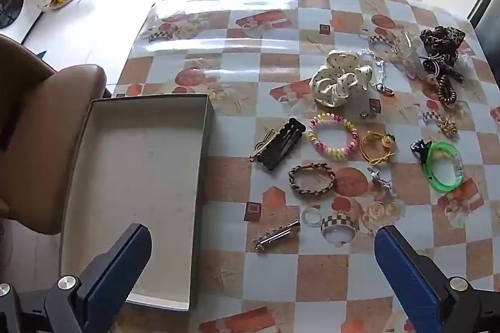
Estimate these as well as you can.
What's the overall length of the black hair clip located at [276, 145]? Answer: 3.1 inches.
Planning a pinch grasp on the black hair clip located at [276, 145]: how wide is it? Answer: 1.6 inches.
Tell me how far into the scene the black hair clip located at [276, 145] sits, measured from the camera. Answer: 14.4 inches.
